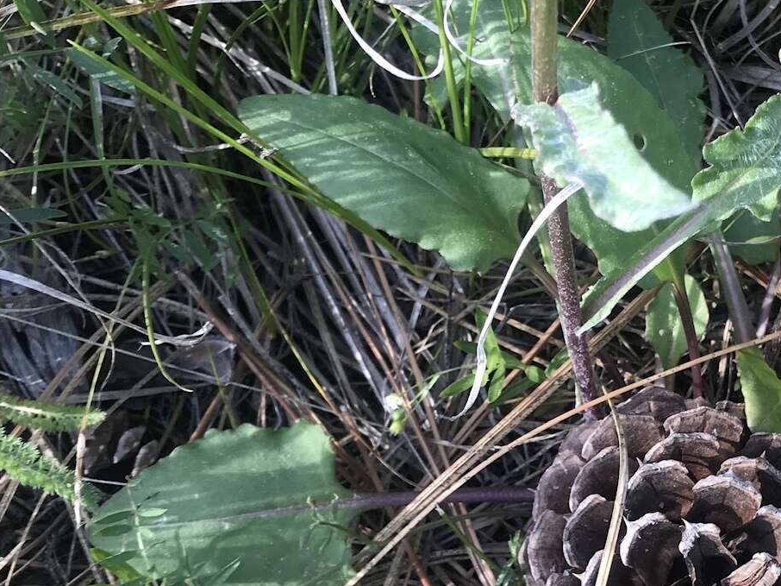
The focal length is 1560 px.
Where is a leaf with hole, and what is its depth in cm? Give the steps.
Location: (394, 174)
Endpoints: (242, 100), (518, 234)
Size in pixels = √((518 - 242)² + (234 - 100)²) = 307 px
Physical size ≈ 7.2 cm
Distance = focal length × physical size / size in pixels = 1560 × 7.2 / 307 = 36.6 cm
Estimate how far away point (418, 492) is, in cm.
37.6
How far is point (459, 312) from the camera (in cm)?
39.6
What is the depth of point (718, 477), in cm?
34.2
